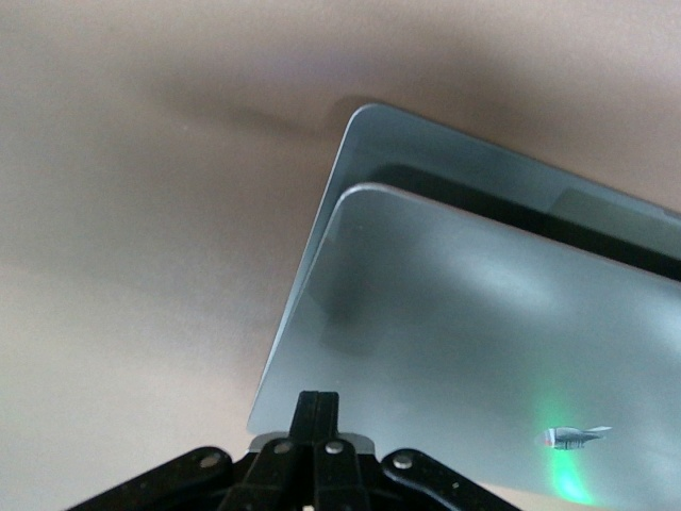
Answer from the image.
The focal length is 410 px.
need distance the lid @ (x=479, y=341) to pixel (x=335, y=42)
1: 15 cm
2: 2 cm
3: 4 cm
4: 7 cm
1
Find how much deeper pixel (x=76, y=445) is than pixel (x=335, y=42) in this image.
1: 15 cm
2: 8 cm
1
how far is it pixel (x=76, y=445) to pixel (x=579, y=333)
1: 33 cm
2: 16 cm
3: 11 cm
4: 23 cm
1
What distance separates the lid @ (x=479, y=341) from the camera?
1: 44 cm
2: 4 cm
3: 10 cm
4: 21 cm
4
Which is farther from the spot the photo was taken from, pixel (x=296, y=217) or pixel (x=153, y=338)?
1: pixel (x=153, y=338)
2: pixel (x=296, y=217)
1
Is pixel (x=579, y=333) located more distant from the camera compared to pixel (x=326, y=395)?
1: Yes
2: No
1
Check: pixel (x=351, y=227) nearer than 12 cm to camera?
1: Yes
2: No
2
